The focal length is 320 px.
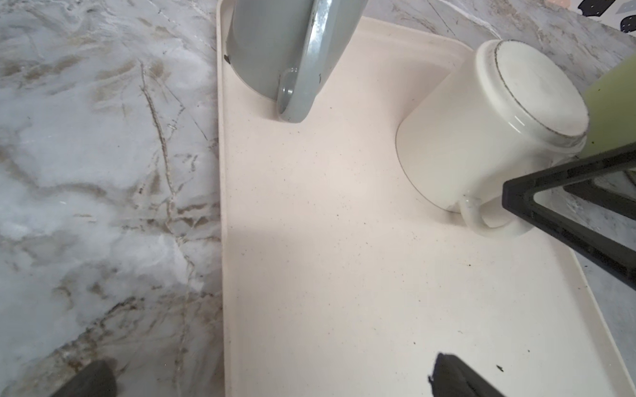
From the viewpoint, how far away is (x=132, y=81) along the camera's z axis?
7.30 inches

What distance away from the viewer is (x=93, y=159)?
0.520 ft

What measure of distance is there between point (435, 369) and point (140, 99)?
0.194 meters

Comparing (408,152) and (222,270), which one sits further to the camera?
(408,152)

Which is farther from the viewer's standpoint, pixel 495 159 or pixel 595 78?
pixel 595 78

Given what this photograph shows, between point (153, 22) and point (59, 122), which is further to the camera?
point (153, 22)

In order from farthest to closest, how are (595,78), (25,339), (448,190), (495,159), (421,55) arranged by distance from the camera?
(595,78)
(421,55)
(448,190)
(495,159)
(25,339)

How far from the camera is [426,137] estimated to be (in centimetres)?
23.2

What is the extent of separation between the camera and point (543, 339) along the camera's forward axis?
0.242m

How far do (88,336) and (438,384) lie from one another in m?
0.139

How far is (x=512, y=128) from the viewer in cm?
19.5

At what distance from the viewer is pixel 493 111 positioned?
19.6cm

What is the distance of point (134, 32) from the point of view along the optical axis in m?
0.200

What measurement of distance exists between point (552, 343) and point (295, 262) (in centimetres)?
19.0

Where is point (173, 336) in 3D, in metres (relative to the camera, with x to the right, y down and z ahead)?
(-0.069, 0.061, 0.145)

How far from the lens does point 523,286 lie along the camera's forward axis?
0.255 meters

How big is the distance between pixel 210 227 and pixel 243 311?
0.046 m

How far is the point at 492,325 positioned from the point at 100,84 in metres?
0.284

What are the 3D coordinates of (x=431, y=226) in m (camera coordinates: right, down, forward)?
(0.077, 0.018, 0.240)

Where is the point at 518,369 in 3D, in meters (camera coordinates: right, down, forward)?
(0.123, 0.101, 0.222)

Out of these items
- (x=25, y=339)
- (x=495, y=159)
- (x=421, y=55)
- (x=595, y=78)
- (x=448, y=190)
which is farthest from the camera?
(x=595, y=78)

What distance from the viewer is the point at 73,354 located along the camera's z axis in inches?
4.96

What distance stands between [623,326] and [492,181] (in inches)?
6.91
